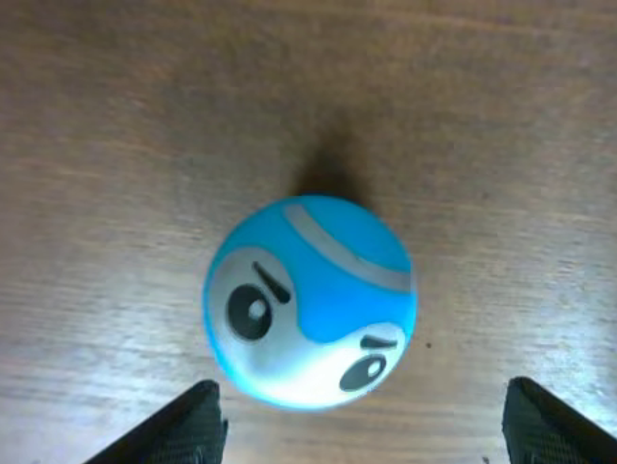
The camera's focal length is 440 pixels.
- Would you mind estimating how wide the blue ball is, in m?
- 0.053 meters
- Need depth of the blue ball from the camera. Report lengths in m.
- 0.100 meters
